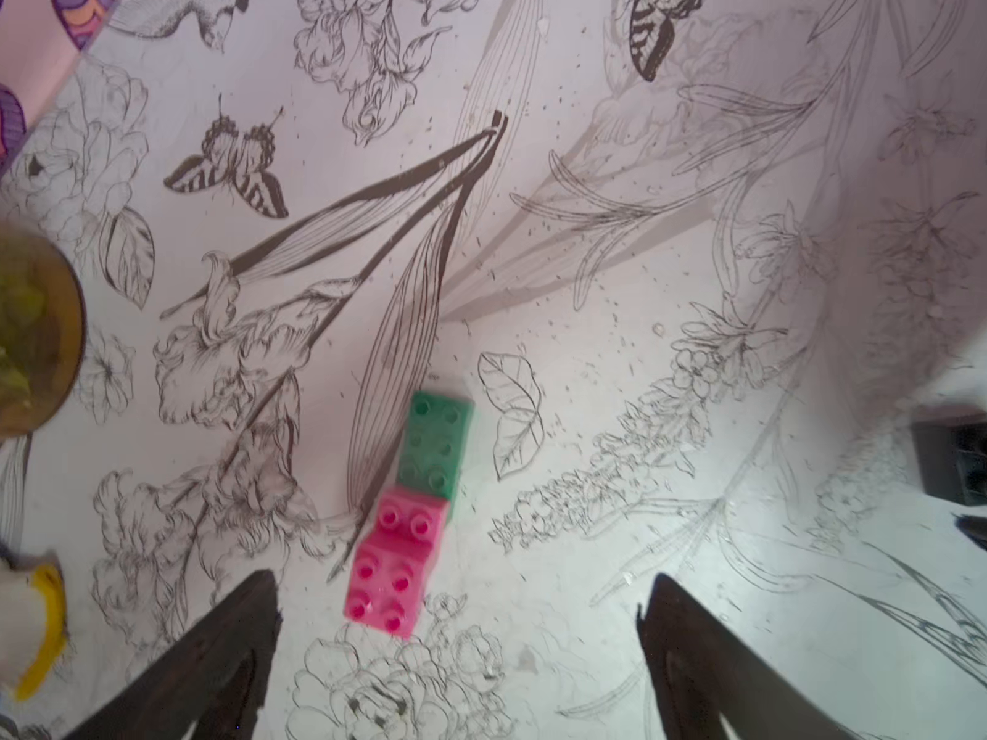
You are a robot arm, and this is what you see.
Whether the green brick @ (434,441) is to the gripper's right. No.
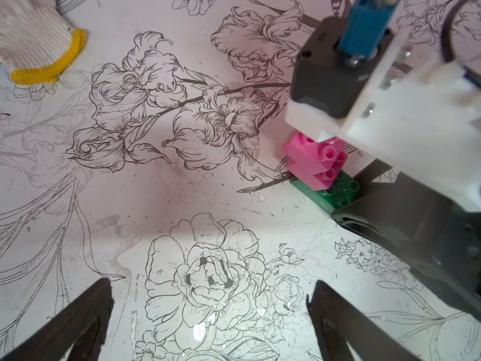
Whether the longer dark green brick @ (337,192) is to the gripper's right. Yes.
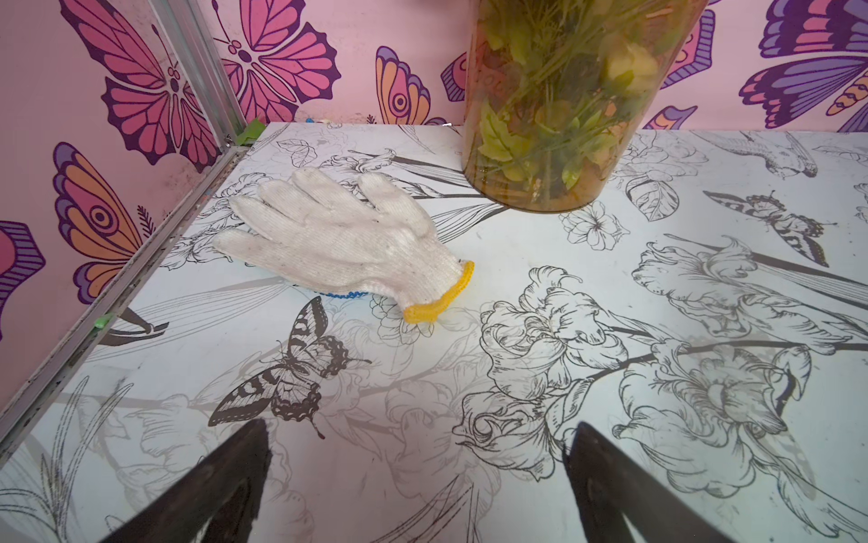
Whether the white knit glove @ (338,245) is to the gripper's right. No.
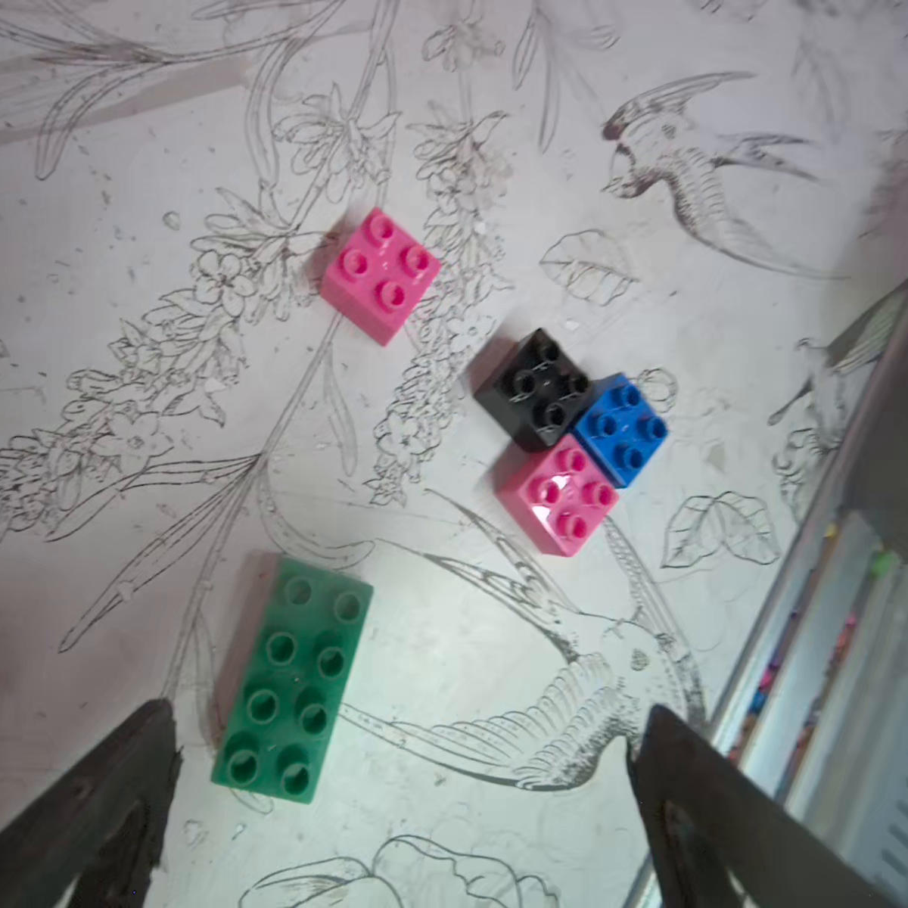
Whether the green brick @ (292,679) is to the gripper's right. No.
